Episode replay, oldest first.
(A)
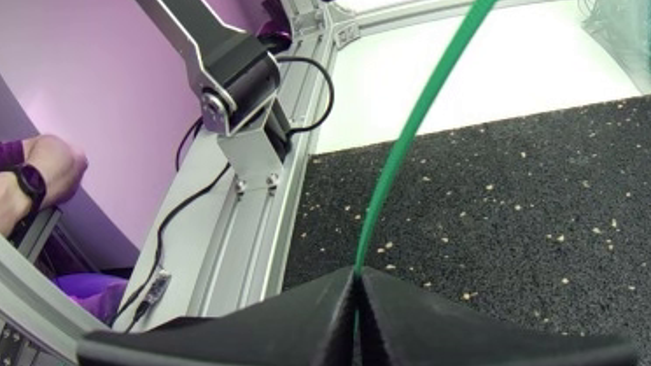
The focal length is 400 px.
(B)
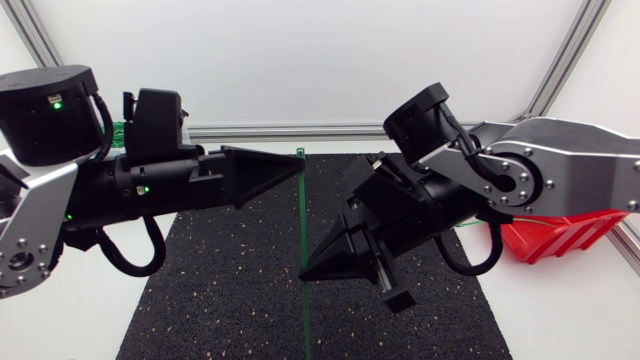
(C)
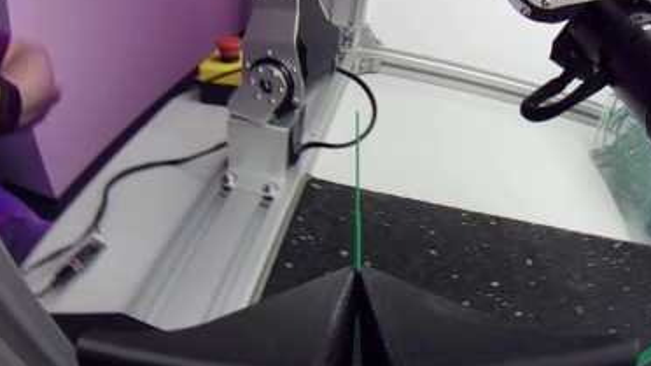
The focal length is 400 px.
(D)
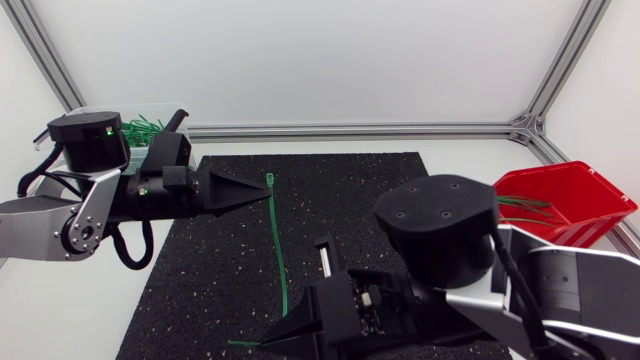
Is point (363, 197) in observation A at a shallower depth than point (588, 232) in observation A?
no

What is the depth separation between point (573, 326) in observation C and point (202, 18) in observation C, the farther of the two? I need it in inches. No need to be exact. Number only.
72

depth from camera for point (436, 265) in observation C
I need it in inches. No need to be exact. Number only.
13

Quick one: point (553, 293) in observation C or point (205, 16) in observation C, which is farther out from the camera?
point (205, 16) in observation C

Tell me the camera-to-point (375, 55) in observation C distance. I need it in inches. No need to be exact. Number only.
26

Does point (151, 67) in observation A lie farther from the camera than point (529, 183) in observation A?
yes

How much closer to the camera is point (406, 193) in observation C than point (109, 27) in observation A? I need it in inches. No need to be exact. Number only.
41

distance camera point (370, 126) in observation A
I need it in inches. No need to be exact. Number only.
19

